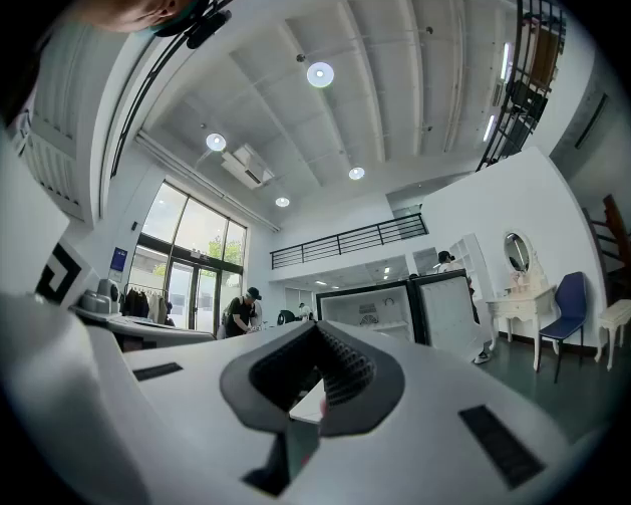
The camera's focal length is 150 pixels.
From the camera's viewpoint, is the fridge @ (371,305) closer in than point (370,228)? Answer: Yep
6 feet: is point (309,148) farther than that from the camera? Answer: Yep
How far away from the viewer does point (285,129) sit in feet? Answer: 11.6
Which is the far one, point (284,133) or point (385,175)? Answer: point (385,175)
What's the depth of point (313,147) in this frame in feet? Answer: 14.1
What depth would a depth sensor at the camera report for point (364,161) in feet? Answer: 16.5
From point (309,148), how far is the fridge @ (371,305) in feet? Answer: 17.0
